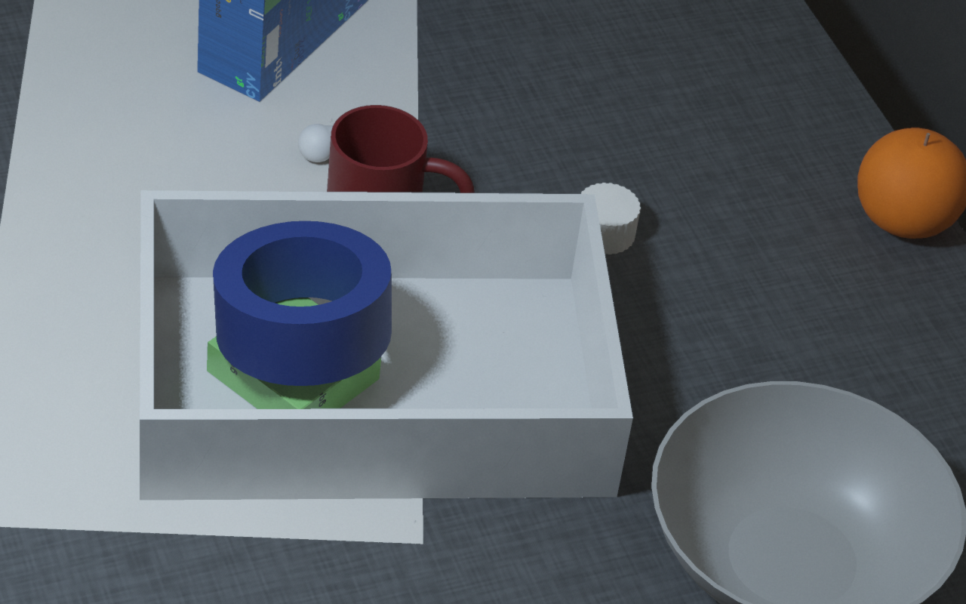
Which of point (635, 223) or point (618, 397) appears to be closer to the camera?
point (618, 397)

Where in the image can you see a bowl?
(807, 499)

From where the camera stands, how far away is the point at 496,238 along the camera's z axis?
1.743 meters

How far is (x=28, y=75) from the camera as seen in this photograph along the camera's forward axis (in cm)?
187.5

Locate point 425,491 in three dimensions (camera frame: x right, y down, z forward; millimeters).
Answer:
(-36, 119, 1628)

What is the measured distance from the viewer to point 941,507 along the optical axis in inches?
63.28

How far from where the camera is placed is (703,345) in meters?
1.750

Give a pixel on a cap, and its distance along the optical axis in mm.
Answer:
(616, 215), 1791 mm

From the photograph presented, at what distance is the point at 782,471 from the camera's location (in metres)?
1.659

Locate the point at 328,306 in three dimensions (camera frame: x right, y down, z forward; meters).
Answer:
(-0.095, 0.003, 1.608)

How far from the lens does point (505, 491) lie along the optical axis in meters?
1.635

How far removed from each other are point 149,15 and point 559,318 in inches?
16.44

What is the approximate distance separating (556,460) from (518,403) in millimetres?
85

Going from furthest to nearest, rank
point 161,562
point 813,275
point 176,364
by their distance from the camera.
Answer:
point 813,275 → point 176,364 → point 161,562

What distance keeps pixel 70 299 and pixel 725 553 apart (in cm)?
46.5

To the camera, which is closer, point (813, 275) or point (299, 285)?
point (299, 285)

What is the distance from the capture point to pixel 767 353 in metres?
1.750

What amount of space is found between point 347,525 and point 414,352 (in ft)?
0.501

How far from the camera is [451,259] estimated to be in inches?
69.05
